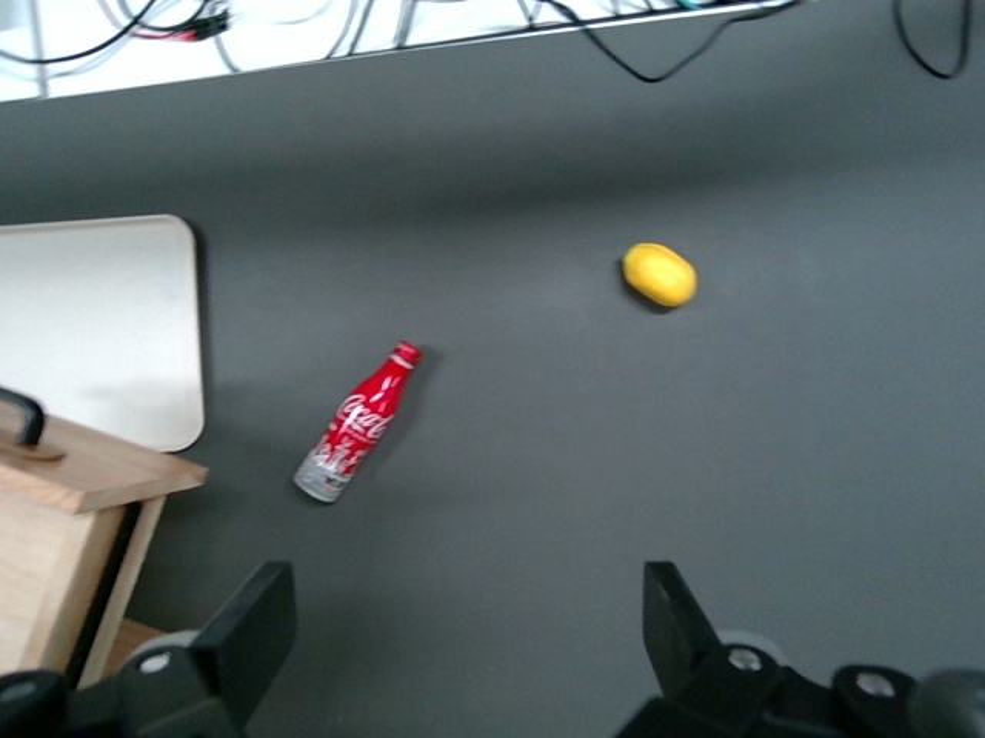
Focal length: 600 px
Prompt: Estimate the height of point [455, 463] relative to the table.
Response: 0.0 centimeters

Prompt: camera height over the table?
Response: 67.2 centimeters

